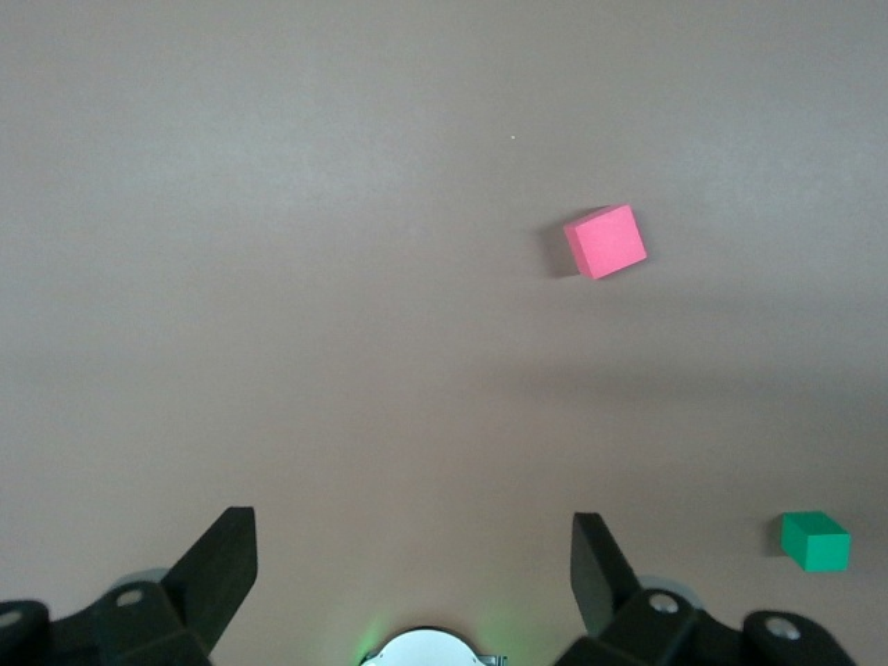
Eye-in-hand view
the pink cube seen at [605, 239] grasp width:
0.068m
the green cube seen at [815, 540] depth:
0.630m
